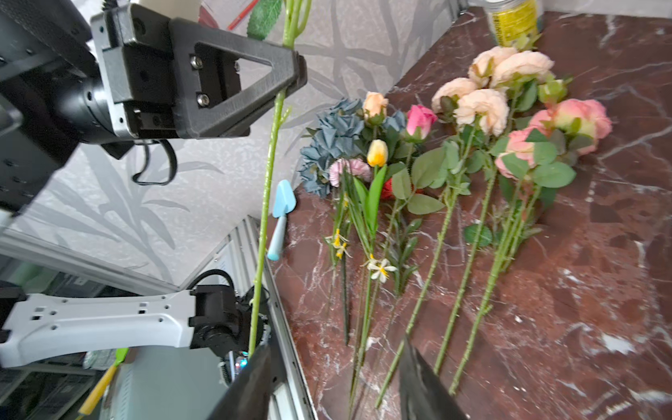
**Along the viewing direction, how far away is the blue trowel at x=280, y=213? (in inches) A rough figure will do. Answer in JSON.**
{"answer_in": 26}

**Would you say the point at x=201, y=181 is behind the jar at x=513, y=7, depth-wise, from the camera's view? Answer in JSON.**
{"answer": true}

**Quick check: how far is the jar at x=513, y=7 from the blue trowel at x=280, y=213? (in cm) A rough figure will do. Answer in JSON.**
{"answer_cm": 57}

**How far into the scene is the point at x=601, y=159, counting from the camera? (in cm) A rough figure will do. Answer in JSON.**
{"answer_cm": 34}

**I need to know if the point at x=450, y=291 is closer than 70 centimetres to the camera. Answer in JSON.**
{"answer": true}

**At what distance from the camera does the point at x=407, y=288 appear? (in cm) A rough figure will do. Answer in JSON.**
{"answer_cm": 41}

